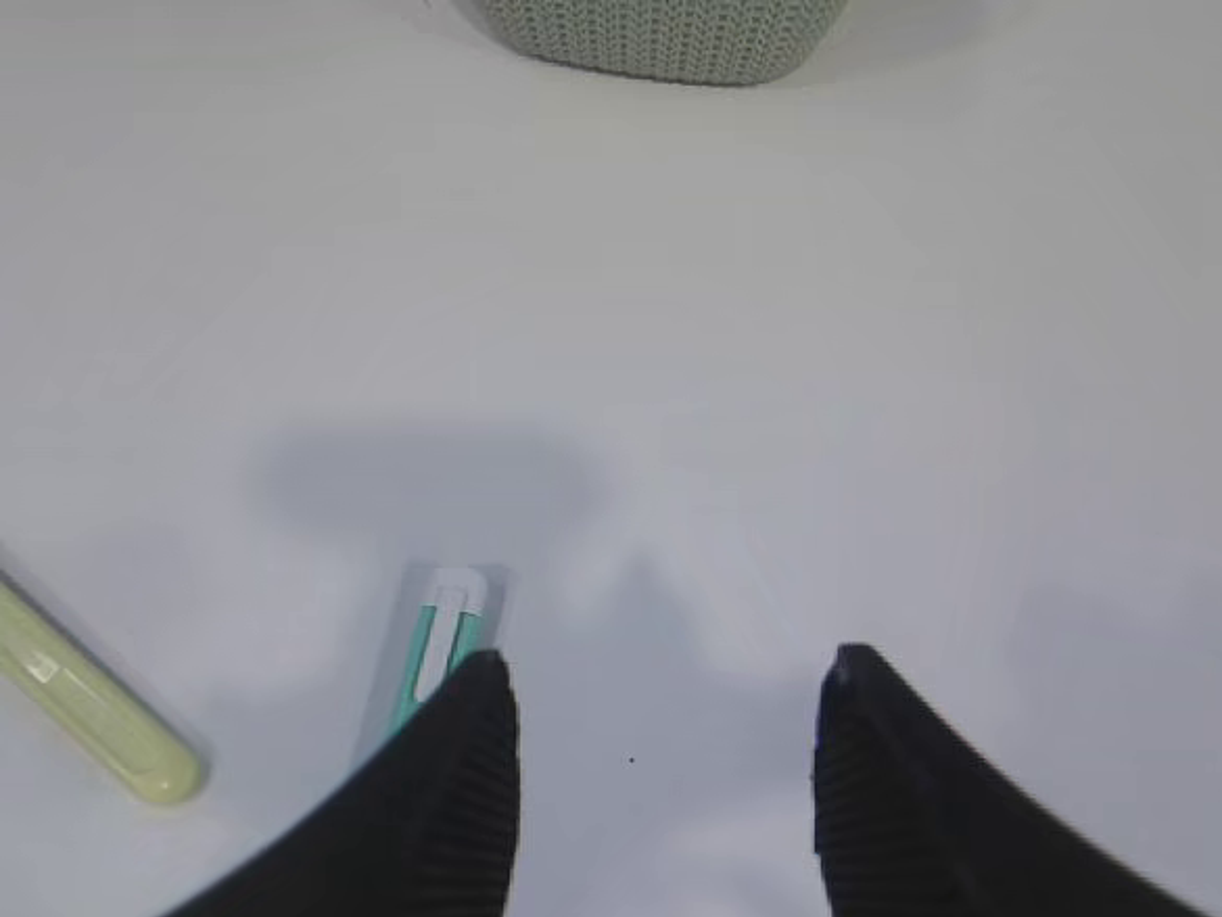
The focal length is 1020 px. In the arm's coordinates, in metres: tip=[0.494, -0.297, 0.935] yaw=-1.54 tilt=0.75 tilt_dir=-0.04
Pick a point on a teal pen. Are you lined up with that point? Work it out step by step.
Teal pen: pixel (441, 638)
Spot straight below the gripper: (614, 747)
Offset right in the image ≈ -0.045 m
Offset up in the image ≈ 0.028 m
Image right, in the arm's axes = (cos(yaw), sin(yaw)) = (cos(-1.54), sin(-1.54)) = (0.031, -1.000)
Image up, in the arm's axes = (-sin(yaw), cos(yaw)) = (1.000, 0.031)
Move = offset right × image right + offset up × image up = -0.045 × (0.031, -1.000) + 0.028 × (1.000, 0.031) = (0.027, 0.046) m
New position = tip + move = (0.494, -0.297) + (0.027, 0.046) = (0.521, -0.251) m
Length of the move = √(0.027² + 0.046²) = 0.053 m
Lined up (within 0.02 m)? 0.053 ≥ 0.02, so no
